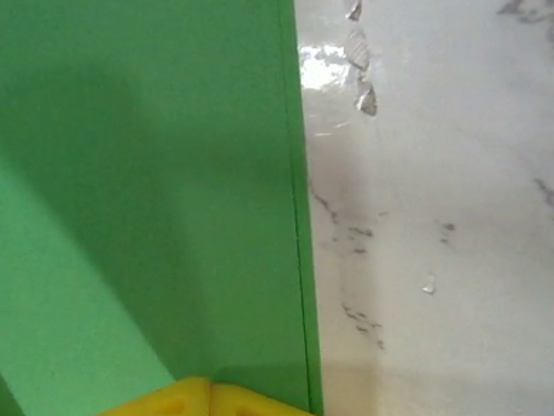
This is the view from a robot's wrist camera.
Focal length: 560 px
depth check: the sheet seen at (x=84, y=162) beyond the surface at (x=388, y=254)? yep
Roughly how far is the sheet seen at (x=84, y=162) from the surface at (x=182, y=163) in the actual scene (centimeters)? 2.2 centimeters
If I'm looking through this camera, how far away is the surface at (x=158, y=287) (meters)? 0.090 meters
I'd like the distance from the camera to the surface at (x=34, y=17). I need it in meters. 0.089 meters
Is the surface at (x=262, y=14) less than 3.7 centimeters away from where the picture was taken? nope
